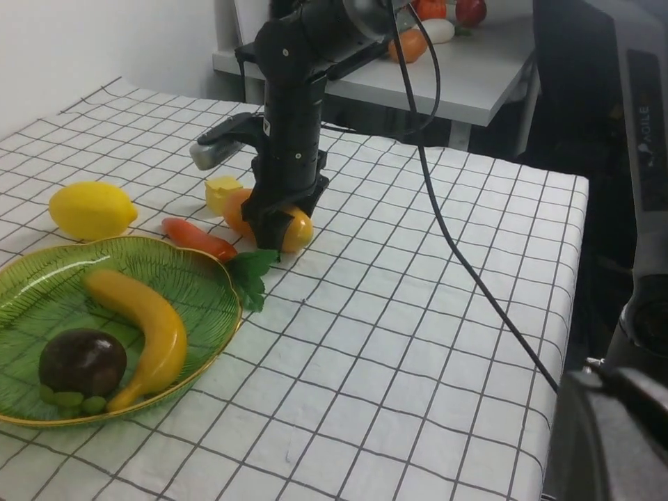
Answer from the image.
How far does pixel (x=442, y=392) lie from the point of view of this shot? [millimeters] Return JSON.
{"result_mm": 531}
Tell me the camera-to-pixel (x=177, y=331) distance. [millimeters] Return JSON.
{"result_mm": 536}
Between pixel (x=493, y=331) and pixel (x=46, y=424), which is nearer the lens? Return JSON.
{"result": "pixel (x=46, y=424)"}
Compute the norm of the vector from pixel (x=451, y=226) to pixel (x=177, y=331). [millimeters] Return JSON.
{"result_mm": 369}
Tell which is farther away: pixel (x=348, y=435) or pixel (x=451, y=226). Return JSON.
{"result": "pixel (x=451, y=226)"}
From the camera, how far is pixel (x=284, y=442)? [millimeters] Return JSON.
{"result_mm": 488}
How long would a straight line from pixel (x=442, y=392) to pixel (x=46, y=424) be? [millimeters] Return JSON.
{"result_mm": 306}
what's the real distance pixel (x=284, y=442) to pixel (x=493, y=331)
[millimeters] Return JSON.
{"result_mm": 232}
